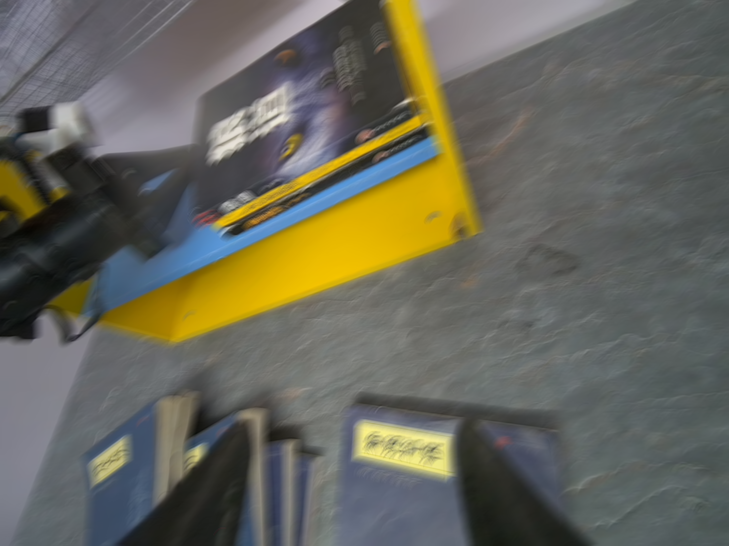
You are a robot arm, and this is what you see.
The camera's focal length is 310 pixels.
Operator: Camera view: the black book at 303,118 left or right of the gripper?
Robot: Left, no doubt.
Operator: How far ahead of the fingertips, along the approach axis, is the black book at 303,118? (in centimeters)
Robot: 21.5cm along the approach axis.
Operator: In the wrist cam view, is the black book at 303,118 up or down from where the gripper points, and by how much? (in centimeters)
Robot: Move 7.3cm up.
